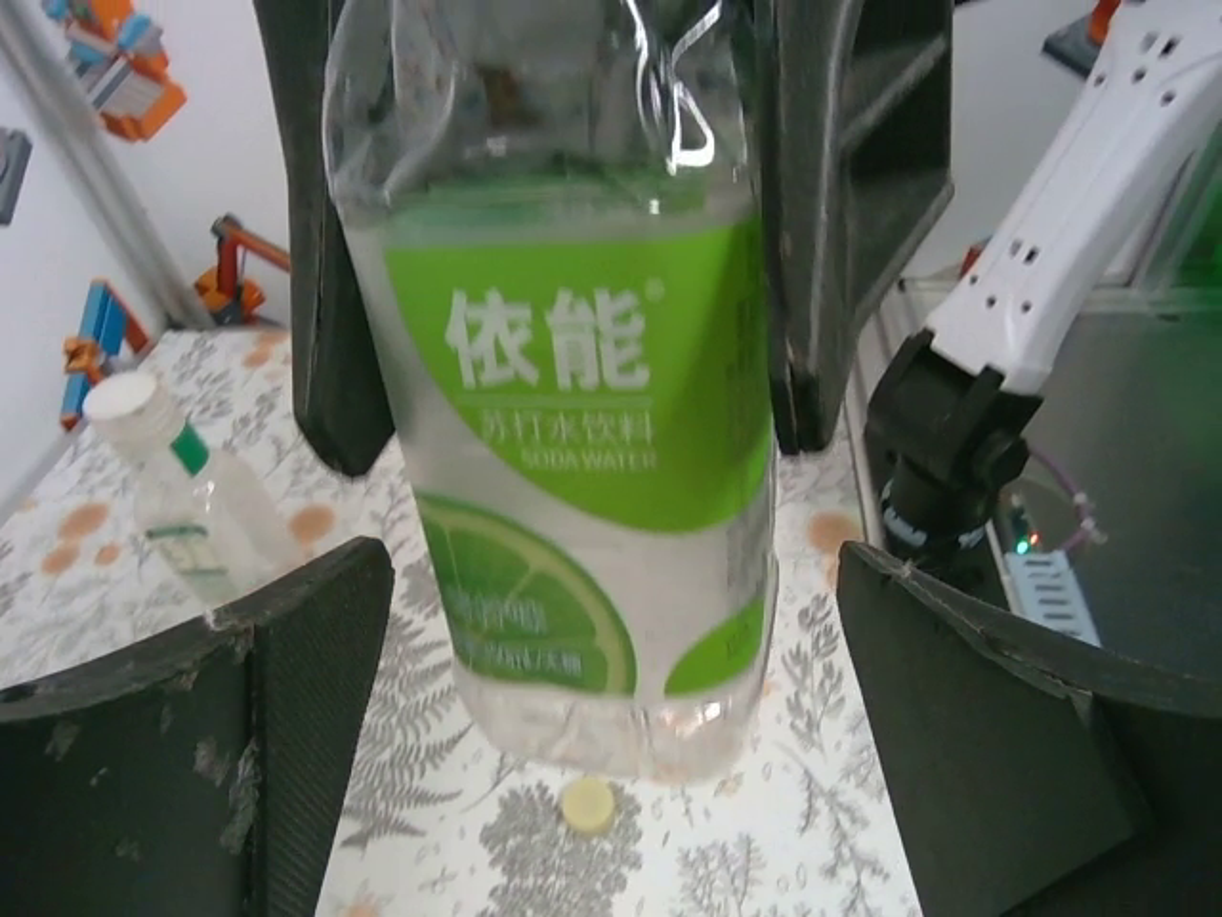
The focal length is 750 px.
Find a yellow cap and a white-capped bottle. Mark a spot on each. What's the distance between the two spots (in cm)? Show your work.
Yellow cap: pixel (585, 807), depth ≈ 41.5 cm
White-capped bottle: pixel (182, 507), depth ≈ 43.3 cm
Gap across the image ≈ 28.8 cm
Depth gap = 43.3 − 41.5 = 1.8 cm
Distance = √(gap across the image² + depth gap²) = √(28.8² + 1.8²) = 28.9 cm
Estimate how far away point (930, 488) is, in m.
0.478
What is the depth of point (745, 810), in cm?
41.2
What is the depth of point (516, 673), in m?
0.123
